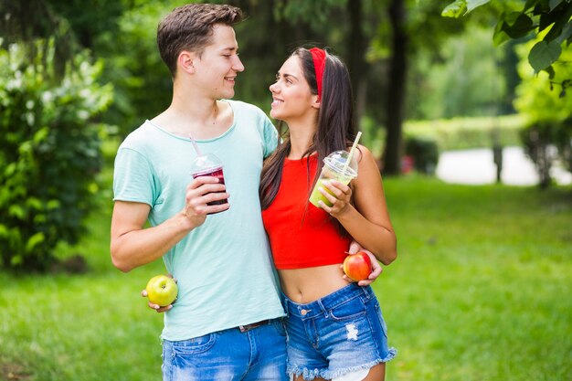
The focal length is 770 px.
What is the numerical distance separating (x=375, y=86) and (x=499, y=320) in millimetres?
17548

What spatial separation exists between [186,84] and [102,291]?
218 inches

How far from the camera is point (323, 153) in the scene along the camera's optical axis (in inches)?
119

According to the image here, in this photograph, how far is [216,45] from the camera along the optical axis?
2.91 m

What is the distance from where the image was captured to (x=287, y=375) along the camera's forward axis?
3.03m

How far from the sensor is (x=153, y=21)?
23.6m

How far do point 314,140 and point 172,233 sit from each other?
77 centimetres

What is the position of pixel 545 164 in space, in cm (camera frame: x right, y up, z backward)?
(602, 59, -1773)

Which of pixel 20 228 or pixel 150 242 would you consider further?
pixel 20 228

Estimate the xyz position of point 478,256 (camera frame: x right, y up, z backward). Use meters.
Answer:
(2.56, -0.87, -10.18)

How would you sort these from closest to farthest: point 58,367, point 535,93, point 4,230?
point 58,367, point 4,230, point 535,93

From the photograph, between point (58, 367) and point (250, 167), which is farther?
point (58, 367)

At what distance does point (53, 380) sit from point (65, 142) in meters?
3.97

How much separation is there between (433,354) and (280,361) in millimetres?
3498

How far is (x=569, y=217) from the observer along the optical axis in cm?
1343

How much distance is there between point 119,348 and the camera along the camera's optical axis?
609 cm

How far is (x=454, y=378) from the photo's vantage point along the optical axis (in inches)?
223

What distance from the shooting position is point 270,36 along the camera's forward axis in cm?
1678

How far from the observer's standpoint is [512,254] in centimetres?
1026

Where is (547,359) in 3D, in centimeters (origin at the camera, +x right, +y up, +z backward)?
(202, -130, -591)

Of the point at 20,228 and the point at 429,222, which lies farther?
the point at 429,222

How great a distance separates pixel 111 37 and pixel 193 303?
42.5ft

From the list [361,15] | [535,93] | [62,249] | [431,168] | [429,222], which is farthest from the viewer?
[431,168]
